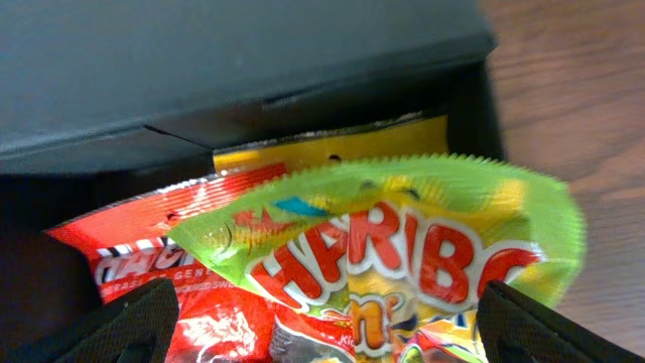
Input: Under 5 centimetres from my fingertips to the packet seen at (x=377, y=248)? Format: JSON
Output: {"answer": true}
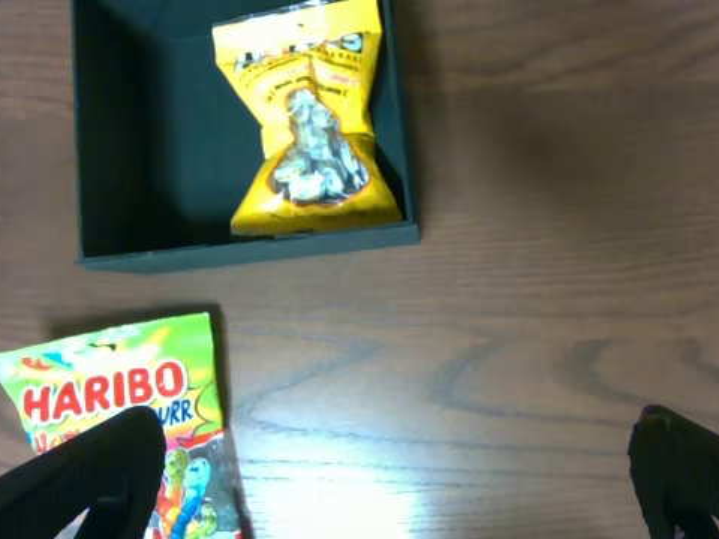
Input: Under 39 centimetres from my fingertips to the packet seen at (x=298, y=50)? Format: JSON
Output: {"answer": true}
